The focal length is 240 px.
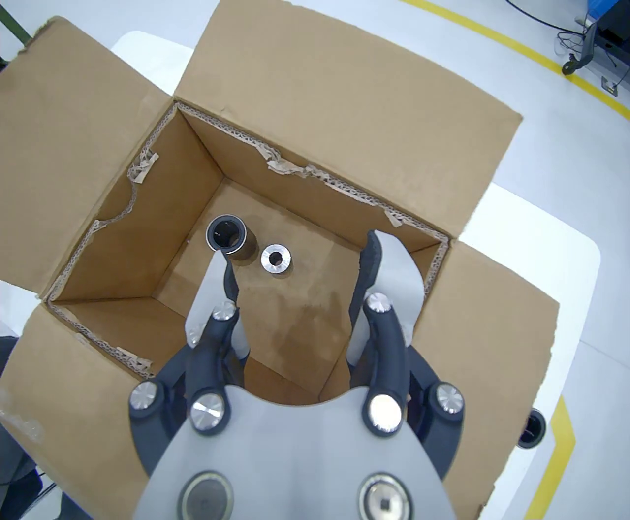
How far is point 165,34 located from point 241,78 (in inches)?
62.30

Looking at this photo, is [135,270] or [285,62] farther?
[135,270]

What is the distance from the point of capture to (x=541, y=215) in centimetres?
36.6

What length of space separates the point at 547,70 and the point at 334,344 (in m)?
1.99

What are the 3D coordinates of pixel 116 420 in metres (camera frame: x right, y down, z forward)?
(-0.154, 0.139, 0.173)

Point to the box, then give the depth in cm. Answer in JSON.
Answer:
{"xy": [344, 123], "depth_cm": 20.3}

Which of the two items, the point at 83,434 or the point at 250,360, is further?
the point at 250,360

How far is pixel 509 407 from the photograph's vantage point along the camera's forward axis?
0.18 m

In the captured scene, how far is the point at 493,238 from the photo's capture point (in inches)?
14.33

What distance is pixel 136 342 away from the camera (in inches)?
8.49

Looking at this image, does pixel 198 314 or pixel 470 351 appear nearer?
pixel 198 314

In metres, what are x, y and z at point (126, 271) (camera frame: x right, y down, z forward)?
(-0.216, 0.027, 0.271)

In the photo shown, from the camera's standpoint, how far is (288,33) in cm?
20.4

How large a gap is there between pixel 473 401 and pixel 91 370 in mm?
318

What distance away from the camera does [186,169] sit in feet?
0.93

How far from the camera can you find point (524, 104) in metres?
1.14

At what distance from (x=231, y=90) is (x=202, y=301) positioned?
0.21m

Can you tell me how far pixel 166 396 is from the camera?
0.230 ft
